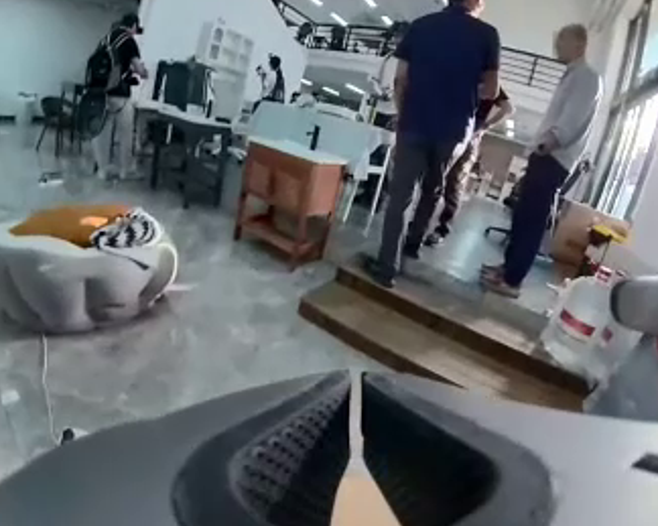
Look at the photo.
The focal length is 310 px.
Please give distance of the spot at pixel (195, 126) from the spot at pixel (626, 177). Give it in m. Reply in plain English. I get 5.14 m.
Please compare the spot at pixel (195, 126) and the spot at pixel (374, 130) and say which is nearer to the camera. Reply in plain English. The spot at pixel (374, 130) is closest.
farther from camera: the spot at pixel (516, 323) than the spot at pixel (616, 151)? No
